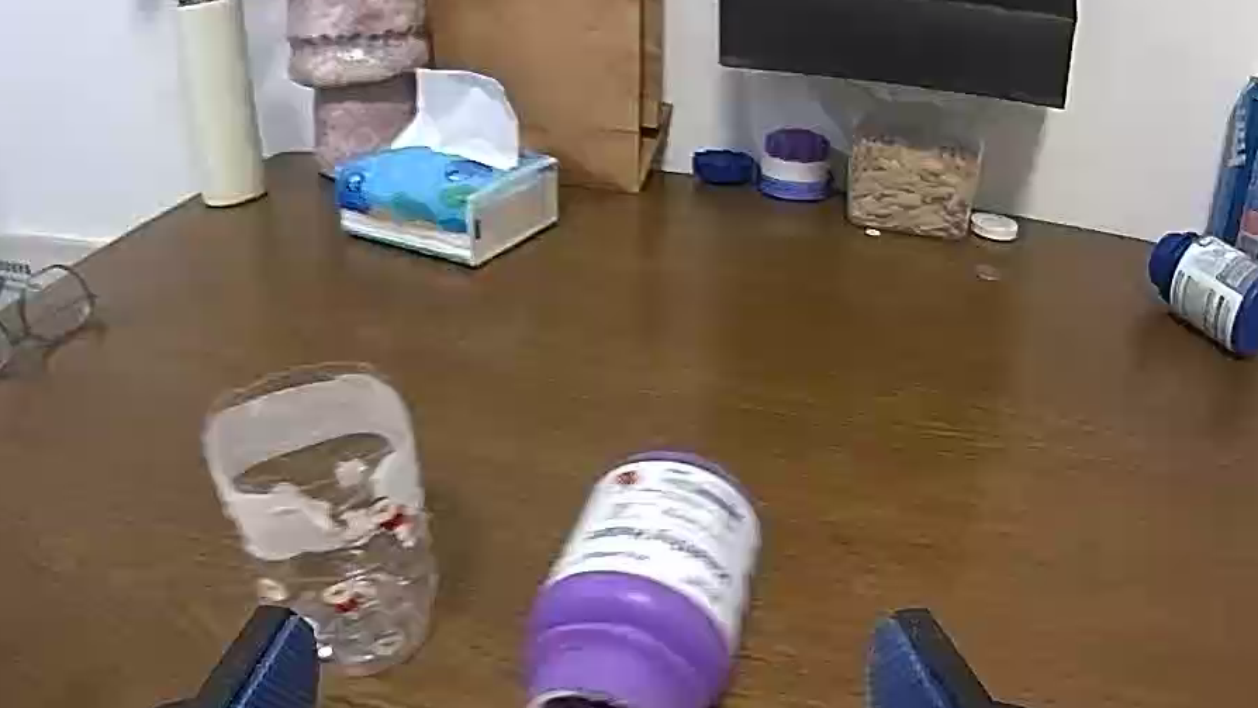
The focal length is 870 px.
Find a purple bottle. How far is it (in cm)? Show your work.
Pixel: (642, 610)
Edges: (539, 589), (739, 640)
Apparent size = sqrt((739 - 539)^2 + (640 - 589)^2) = 206 px
Physical size: about 6.2 cm
Distance from the camera = focal length * physical size / apparent size = 870 * 6.2 / 206 = 26.2 cm
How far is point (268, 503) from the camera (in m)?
0.242
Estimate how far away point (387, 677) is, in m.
0.290
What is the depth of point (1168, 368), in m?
0.460
